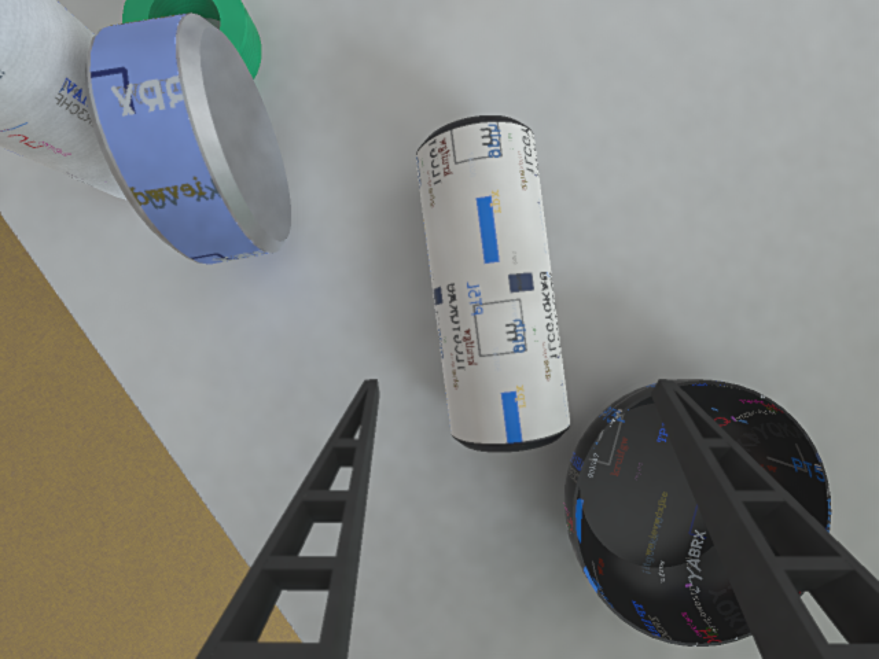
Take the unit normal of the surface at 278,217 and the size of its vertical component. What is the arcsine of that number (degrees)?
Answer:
0
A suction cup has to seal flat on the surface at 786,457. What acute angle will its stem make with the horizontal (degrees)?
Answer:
18
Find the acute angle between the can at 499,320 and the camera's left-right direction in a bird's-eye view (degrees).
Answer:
83
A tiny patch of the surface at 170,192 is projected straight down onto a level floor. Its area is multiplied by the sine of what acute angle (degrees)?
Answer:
49
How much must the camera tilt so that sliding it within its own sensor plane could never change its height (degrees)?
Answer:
3
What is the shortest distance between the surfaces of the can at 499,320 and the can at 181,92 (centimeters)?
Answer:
6.2
